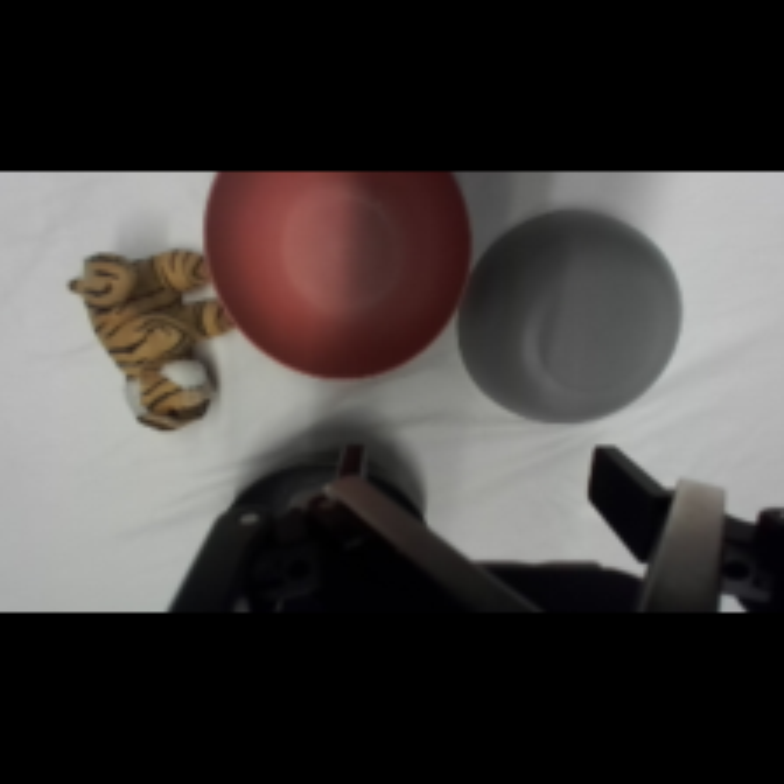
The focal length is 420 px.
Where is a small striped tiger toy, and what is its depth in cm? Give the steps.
Location: (148, 337)
Endpoints: (129, 260), (204, 406)
Apparent span = sqrt((204 - 129)^2 + (406 - 260)^2) = 164 px
True span: about 11.5 cm
Distance = focal length * true span / apparent span = 420 * 11.5 / 164 = 29.5 cm
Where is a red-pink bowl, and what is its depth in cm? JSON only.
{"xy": [337, 264], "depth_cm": 33.1}
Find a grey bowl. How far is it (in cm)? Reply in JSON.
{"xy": [568, 316], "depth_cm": 29.1}
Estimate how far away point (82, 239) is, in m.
0.320
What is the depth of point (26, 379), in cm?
34.8
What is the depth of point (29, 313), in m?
0.333
